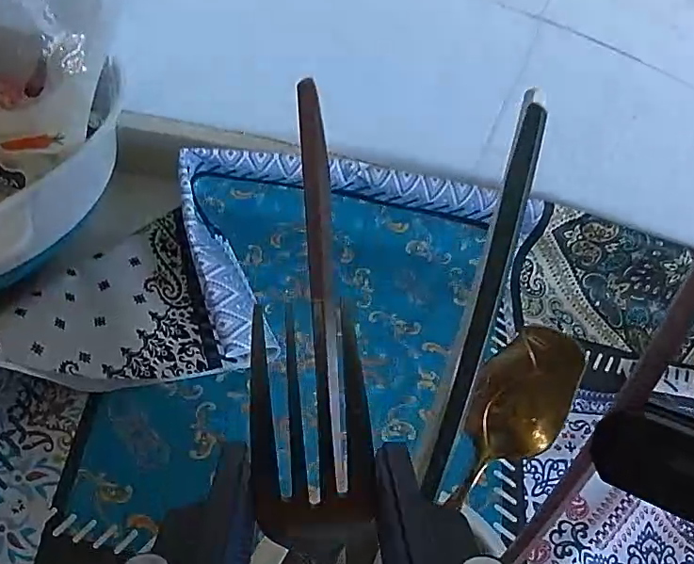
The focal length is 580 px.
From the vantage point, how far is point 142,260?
316 millimetres

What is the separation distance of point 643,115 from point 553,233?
0.099 metres

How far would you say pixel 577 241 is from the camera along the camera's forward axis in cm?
36.5

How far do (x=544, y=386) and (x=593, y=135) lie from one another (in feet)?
0.753

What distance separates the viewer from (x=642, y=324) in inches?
15.47

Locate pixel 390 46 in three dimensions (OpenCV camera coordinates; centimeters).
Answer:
(2.5, -13.1, 30.4)

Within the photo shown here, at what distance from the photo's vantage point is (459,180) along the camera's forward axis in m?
0.364

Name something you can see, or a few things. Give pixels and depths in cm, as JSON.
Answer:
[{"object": "gold spoon", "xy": [524, 393], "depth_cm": 15.8}, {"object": "fork", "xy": [316, 521], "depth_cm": 10.3}]

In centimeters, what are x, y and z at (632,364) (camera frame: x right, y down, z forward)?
(19.8, 5.5, 36.4)

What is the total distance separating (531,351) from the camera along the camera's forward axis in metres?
0.156

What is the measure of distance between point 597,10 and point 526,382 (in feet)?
0.735

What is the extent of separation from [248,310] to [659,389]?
27.8 cm

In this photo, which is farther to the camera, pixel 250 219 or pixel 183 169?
pixel 250 219

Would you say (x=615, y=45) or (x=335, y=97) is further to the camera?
(x=335, y=97)

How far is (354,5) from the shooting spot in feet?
0.941

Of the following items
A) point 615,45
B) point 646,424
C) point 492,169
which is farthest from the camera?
point 492,169

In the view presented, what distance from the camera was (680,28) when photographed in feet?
0.862

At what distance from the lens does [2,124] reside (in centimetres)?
21.3
